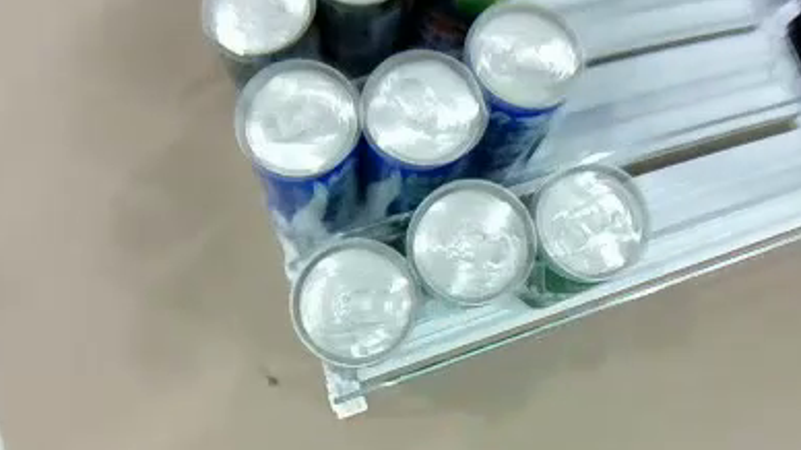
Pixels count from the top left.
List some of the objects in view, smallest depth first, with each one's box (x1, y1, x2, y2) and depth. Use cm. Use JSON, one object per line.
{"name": "soda can", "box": [291, 239, 421, 367], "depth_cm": 29.7}
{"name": "soda can", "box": [235, 60, 361, 242], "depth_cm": 29.8}
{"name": "soda can", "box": [407, 180, 537, 306], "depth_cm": 30.3}
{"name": "soda can", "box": [361, 50, 487, 219], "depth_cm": 30.3}
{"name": "soda can", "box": [528, 165, 648, 299], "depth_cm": 30.8}
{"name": "soda can", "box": [467, 2, 584, 178], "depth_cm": 30.9}

